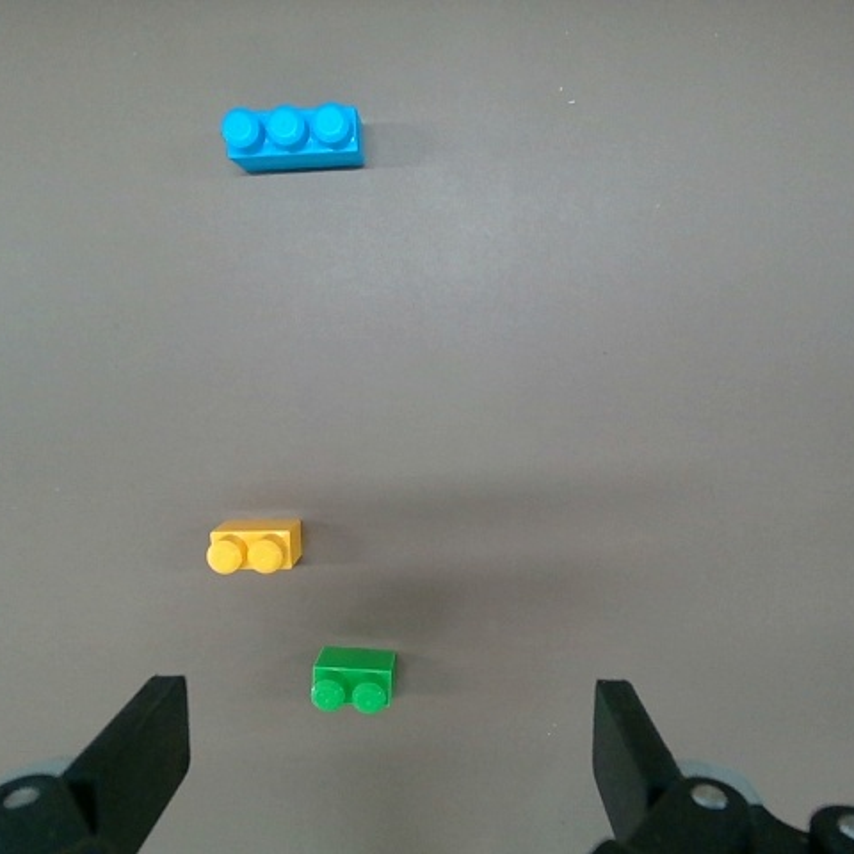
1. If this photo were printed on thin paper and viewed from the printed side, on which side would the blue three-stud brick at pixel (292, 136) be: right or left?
Left
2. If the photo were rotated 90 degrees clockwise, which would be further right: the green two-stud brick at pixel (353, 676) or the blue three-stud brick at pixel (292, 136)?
The blue three-stud brick
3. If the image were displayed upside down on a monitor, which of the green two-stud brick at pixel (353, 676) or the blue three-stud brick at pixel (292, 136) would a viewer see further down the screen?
The blue three-stud brick
